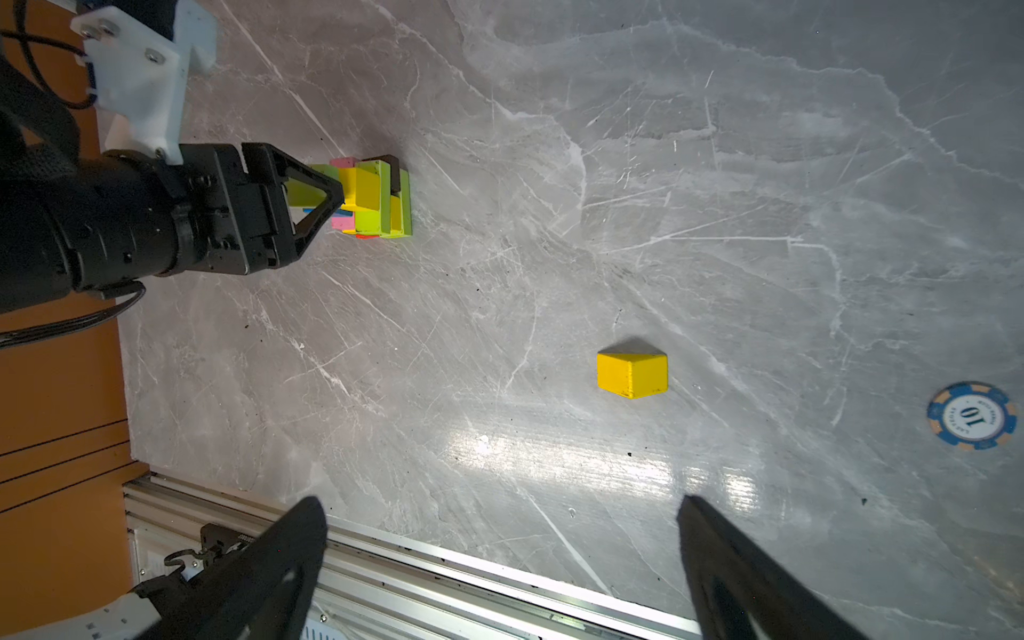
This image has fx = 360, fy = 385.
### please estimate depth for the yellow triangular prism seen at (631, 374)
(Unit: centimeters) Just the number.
27.6

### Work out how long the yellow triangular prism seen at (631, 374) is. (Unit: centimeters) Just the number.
5.5

